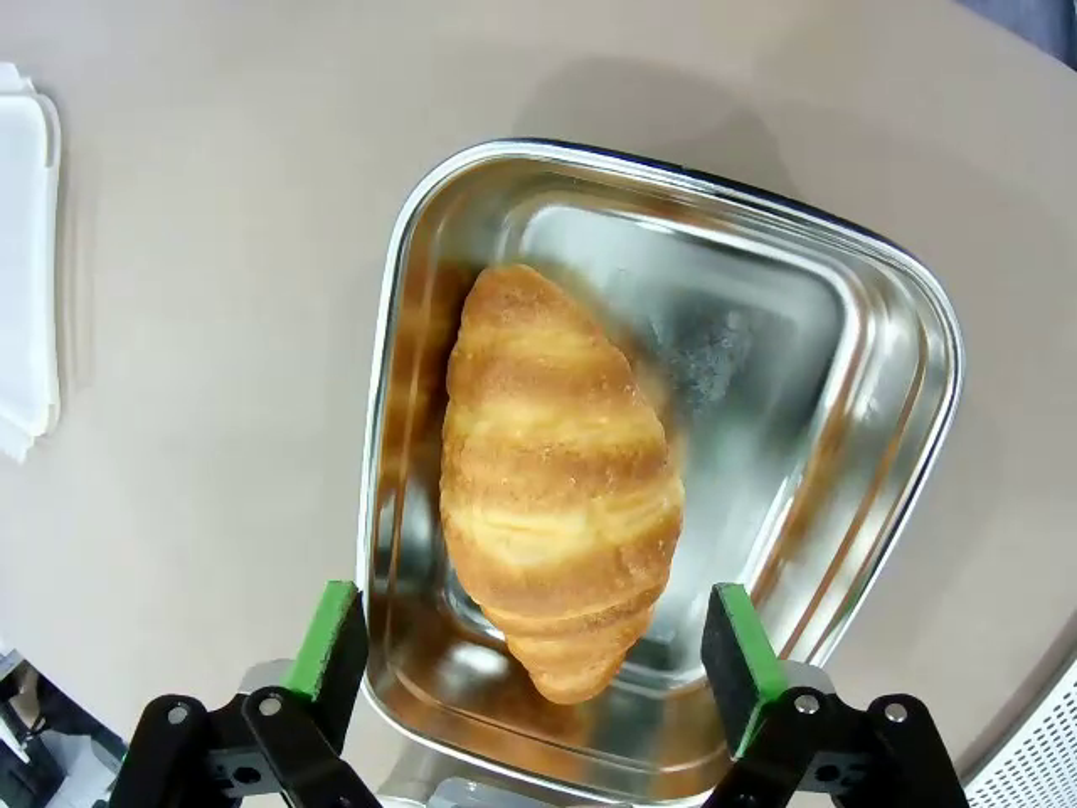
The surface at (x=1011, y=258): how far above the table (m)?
Its height is 0.000 m.
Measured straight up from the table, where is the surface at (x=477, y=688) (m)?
It's 0.031 m up.
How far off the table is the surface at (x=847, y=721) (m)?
Its height is 0.104 m.
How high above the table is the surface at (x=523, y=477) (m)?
It's 0.046 m up.
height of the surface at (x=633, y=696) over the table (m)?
It's 0.016 m up.
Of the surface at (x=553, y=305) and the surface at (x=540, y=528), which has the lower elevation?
It's the surface at (x=553, y=305).
